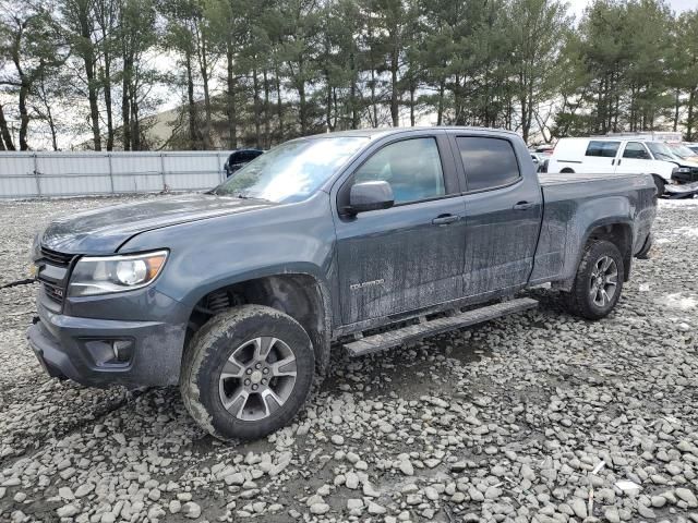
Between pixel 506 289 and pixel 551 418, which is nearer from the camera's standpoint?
pixel 551 418

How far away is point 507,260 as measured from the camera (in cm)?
431

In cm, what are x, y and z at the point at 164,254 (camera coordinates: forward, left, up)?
(277, 95, 4)

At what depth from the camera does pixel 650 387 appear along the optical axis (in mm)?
3783

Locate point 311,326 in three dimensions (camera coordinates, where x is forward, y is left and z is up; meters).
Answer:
(3.40, 0.24, -0.41)

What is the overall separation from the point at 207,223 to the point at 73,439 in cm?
153

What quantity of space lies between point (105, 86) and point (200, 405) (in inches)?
1146

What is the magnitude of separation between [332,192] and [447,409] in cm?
158

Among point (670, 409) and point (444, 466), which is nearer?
point (444, 466)

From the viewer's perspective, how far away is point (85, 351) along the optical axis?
2.74 m

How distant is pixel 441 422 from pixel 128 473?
1.80 m

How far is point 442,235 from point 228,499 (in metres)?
2.18

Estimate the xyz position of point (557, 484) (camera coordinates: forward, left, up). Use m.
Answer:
(2.74, -1.06, -1.13)

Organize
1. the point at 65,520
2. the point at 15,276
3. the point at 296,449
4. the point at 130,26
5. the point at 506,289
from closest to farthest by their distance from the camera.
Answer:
the point at 65,520 → the point at 296,449 → the point at 506,289 → the point at 15,276 → the point at 130,26

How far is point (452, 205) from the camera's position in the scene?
3895 mm

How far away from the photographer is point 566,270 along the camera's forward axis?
478 cm

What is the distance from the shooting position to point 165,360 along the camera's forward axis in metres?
2.80

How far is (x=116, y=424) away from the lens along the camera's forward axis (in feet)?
10.9

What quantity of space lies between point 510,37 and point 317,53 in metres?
11.9

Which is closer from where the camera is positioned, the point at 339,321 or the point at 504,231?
the point at 339,321

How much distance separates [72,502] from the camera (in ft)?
8.66

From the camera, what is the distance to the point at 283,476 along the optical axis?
9.26ft

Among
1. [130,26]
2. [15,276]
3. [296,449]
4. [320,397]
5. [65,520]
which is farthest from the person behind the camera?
[130,26]
